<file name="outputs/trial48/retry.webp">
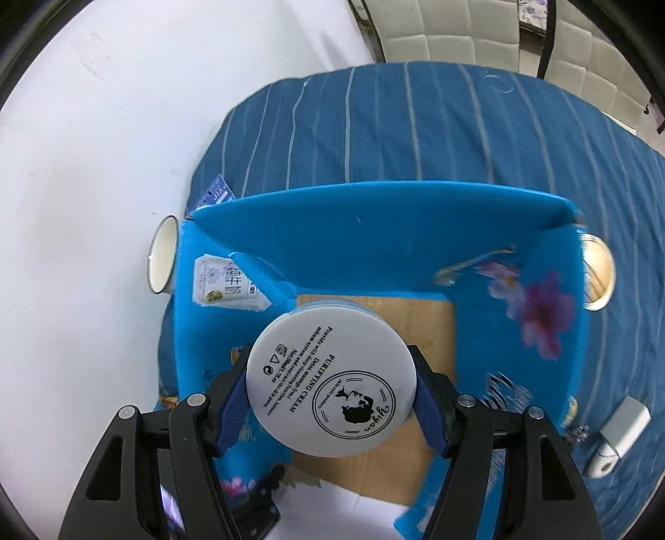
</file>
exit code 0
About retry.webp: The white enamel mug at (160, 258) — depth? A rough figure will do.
26 cm
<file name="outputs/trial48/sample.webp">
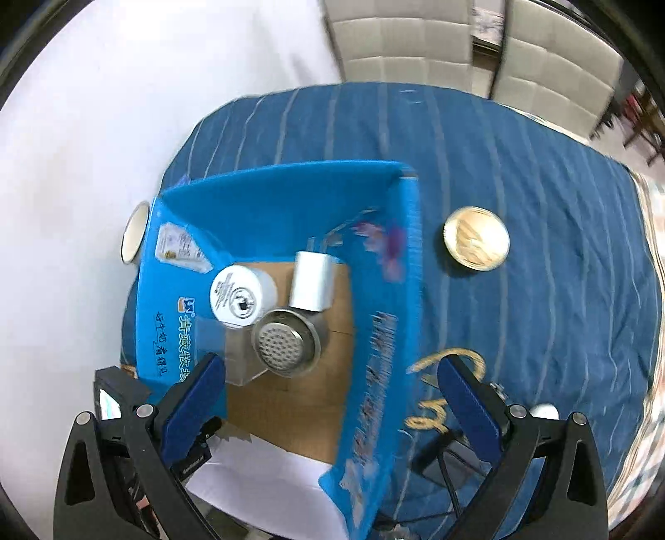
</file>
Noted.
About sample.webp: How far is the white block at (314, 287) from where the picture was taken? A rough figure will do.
23 cm
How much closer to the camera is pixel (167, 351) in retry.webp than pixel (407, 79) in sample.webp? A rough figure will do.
29 cm
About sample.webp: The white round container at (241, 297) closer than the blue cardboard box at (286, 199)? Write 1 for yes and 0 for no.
0
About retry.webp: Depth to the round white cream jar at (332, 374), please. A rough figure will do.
9 cm
